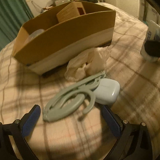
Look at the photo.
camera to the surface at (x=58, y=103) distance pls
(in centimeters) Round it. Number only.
11
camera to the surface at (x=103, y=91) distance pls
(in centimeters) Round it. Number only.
11
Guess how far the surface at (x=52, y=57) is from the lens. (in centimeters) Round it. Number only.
13
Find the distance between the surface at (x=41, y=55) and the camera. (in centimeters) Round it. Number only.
11
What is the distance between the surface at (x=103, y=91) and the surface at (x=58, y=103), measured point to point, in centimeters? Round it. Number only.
7
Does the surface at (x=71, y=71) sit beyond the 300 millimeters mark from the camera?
Nope.
